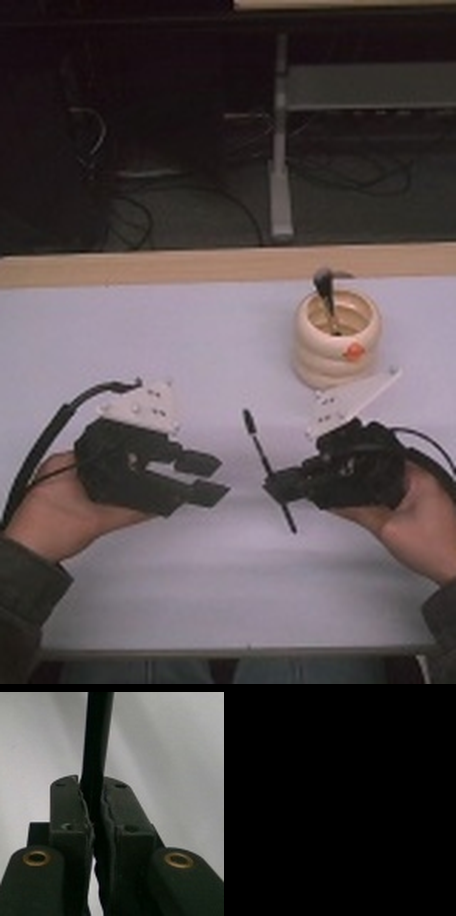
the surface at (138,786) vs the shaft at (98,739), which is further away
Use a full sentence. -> Comparing the surface at (138,786) with the shaft at (98,739), the object at greater depth is the surface at (138,786).
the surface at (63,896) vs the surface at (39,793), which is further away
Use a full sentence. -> Comparing the surface at (63,896) with the surface at (39,793), the object at greater depth is the surface at (39,793).
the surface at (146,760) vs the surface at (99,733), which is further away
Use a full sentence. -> Comparing the surface at (146,760) with the surface at (99,733), the object at greater depth is the surface at (146,760).
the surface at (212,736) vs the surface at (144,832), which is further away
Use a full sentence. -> Comparing the surface at (212,736) with the surface at (144,832), the object at greater depth is the surface at (212,736).
